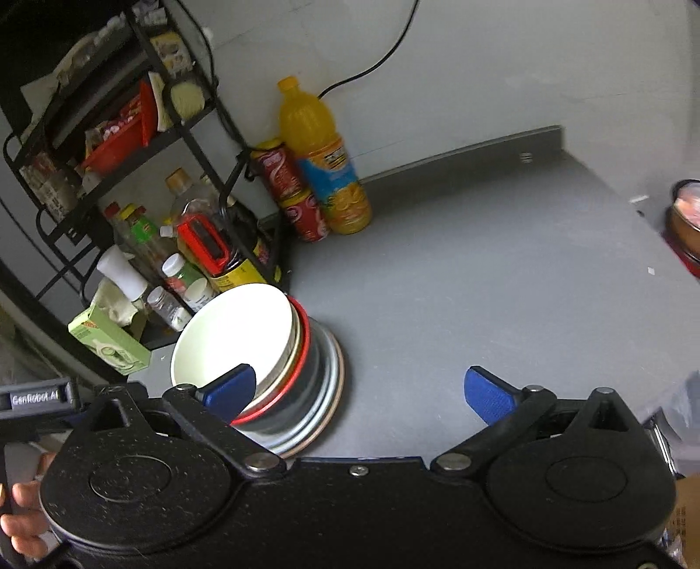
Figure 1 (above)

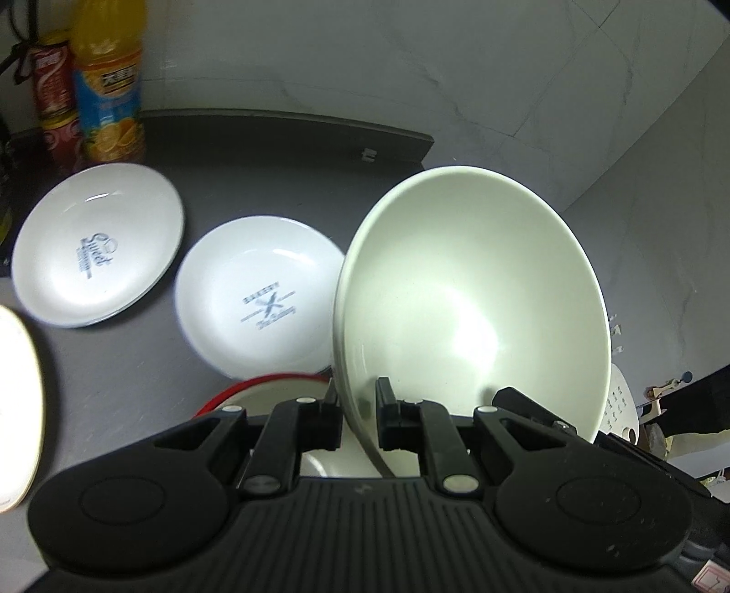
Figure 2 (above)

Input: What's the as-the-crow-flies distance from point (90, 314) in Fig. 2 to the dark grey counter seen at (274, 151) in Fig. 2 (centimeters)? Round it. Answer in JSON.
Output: {"value_cm": 31}
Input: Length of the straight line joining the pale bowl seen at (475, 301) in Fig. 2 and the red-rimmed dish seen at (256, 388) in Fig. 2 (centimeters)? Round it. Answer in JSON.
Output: {"value_cm": 15}
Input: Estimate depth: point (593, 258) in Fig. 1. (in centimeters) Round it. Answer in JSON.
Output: {"value_cm": 34}
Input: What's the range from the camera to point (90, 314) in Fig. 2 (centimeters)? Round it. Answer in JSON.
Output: {"value_cm": 24}
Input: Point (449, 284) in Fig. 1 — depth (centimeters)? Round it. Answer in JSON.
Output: {"value_cm": 40}
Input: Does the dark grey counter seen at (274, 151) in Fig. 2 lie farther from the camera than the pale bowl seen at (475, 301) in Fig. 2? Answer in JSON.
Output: {"value": true}
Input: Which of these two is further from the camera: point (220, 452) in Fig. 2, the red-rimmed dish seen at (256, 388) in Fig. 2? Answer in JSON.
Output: {"value": "red-rimmed dish seen at (256, 388) in Fig. 2"}
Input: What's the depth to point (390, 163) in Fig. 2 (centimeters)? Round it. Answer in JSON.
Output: {"value_cm": 48}
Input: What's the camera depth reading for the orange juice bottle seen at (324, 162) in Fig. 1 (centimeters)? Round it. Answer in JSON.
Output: {"value_cm": 46}
